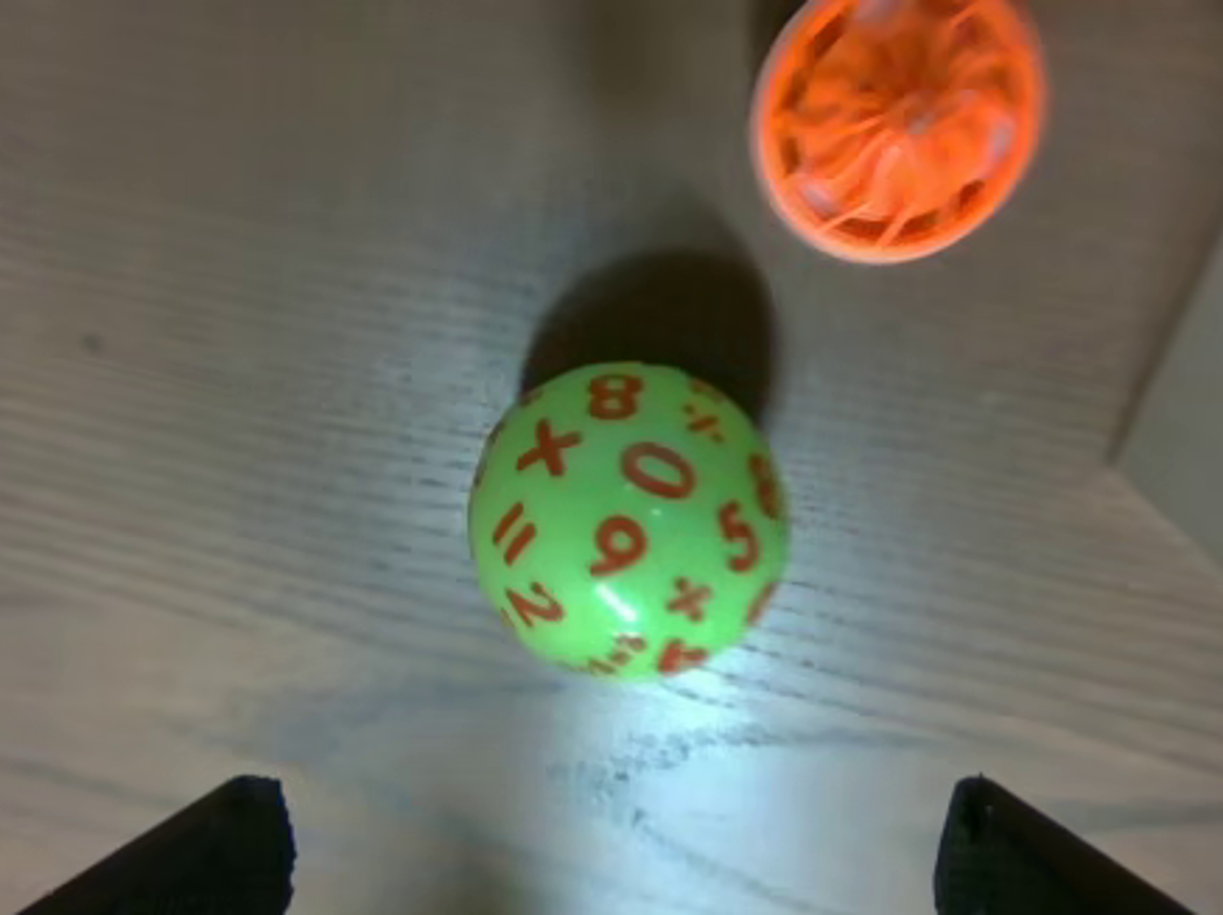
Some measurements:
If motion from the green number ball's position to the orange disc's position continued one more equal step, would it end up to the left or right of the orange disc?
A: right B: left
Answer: A
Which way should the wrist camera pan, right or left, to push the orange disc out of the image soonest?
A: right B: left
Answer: B
